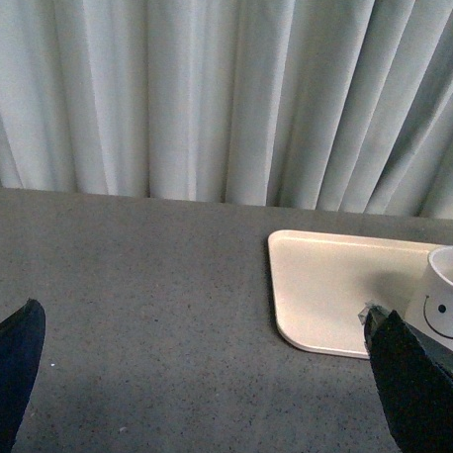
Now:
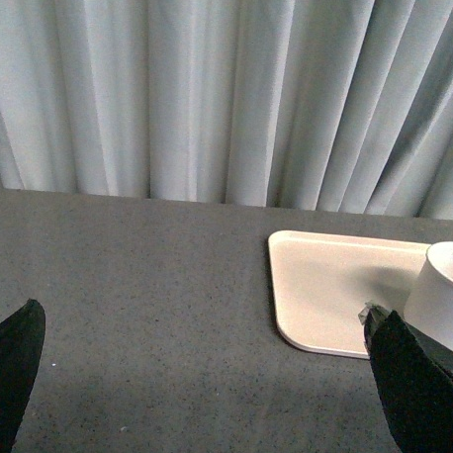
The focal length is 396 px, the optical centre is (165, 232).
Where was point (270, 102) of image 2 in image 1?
[270, 101]
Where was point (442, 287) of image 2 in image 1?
[443, 286]
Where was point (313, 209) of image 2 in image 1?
[312, 208]
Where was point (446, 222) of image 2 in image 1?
[447, 221]
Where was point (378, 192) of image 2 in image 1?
[378, 191]
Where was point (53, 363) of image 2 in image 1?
[52, 363]
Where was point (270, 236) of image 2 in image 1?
[270, 236]
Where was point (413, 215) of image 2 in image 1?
[414, 214]
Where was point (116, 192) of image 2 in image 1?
[115, 191]
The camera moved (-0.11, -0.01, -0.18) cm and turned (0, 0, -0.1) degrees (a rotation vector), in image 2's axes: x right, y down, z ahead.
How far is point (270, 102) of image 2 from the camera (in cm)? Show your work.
In image 1: (270, 101)
Lens distortion: small
Corrected for the turn = (270, 101) rotated by (0, 0, 0.1) degrees = (270, 101)
Shift in y = 101 - 102 = -1 px, too small to triangulate
Depth ≈ 58.0 cm
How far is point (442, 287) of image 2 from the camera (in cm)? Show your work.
In image 1: (443, 286)
Lens distortion: small
Corrected for the turn = (443, 286) rotated by (0, 0, 0.1) degrees = (443, 286)
Shift in x = 443 - 442 = 1 px, too small to triangulate
Depth ≈ 36.8 cm
